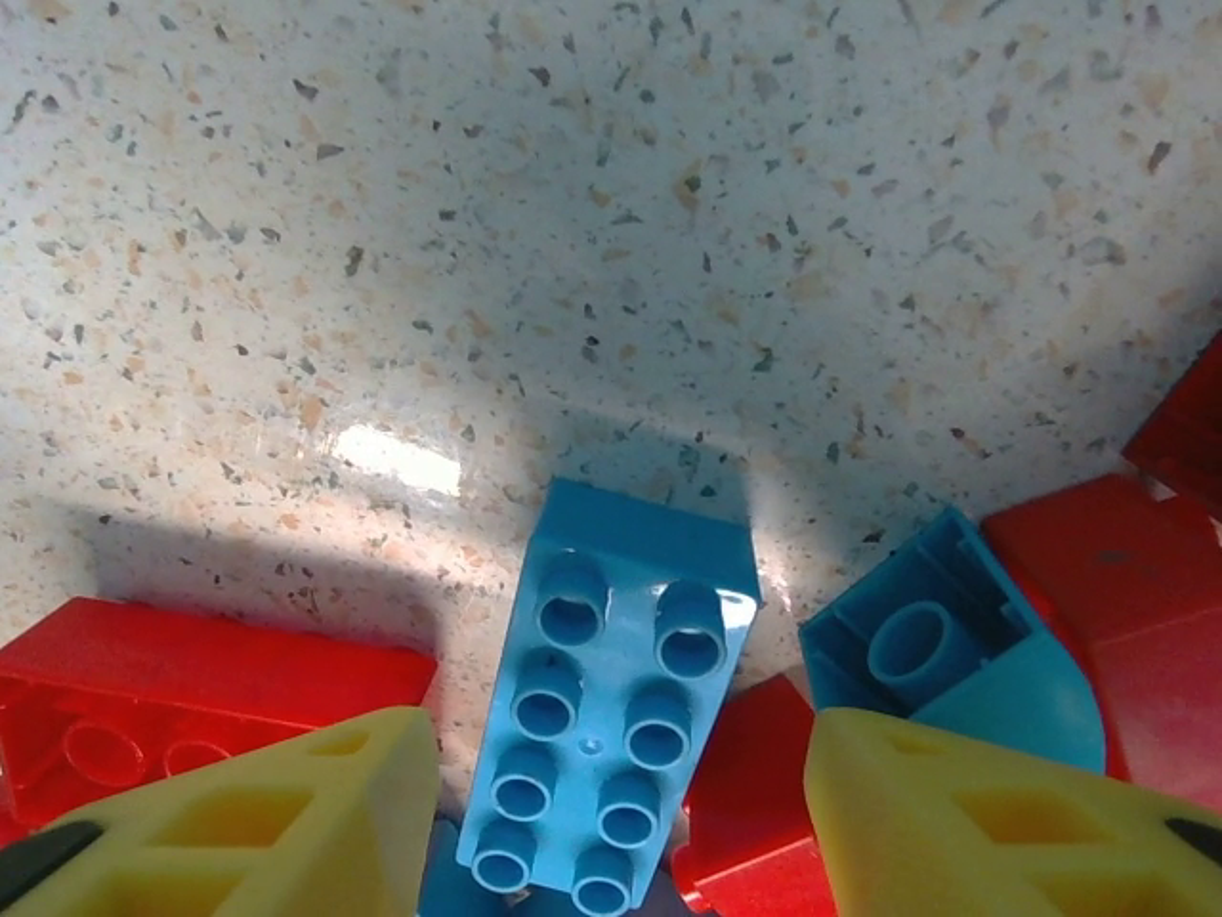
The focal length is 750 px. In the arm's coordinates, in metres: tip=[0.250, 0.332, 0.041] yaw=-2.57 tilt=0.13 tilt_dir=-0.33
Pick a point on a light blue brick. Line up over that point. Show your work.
Light blue brick: at (615, 726)
Spot straight below the gripper: (630, 696)
Gap right in the picture ≈ -0.002 m
Gap up in the picture ≈ -0.007 m
Picture right, in the arm's axes = (cos(yaw), sin(yaw)) = (cos(-2.57), sin(-2.57)) = (-0.841, -0.541)
Picture up, in the arm's axes = (-sin(yaw), cos(yaw)) = (0.541, -0.841)
Move = gap right × picture right + gap up × picture up = -0.002 × (-0.841, -0.541) + (-0.007) × (0.541, -0.841) = (-0.002, 0.007) m
Target = tip + move = (0.250, 0.332) + (-0.002, 0.007) = (0.248, 0.339) m
Length of the move = √((-0.002)² + 0.007²) = 0.007 m
Already lined up (within 0.02 m)? 0.007 < 0.02, so yes
